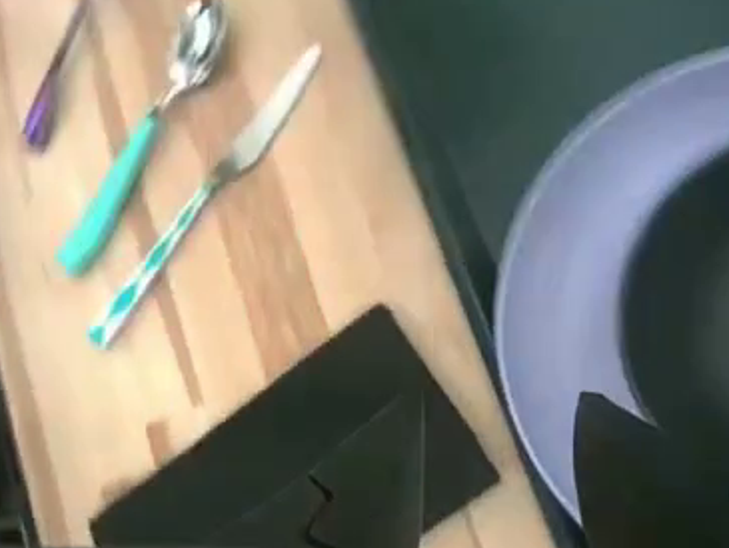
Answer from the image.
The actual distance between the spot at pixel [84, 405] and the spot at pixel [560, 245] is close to 312 mm.
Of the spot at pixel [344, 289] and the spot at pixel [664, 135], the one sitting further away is the spot at pixel [344, 289].
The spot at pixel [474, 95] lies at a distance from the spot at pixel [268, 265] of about 155 mm.
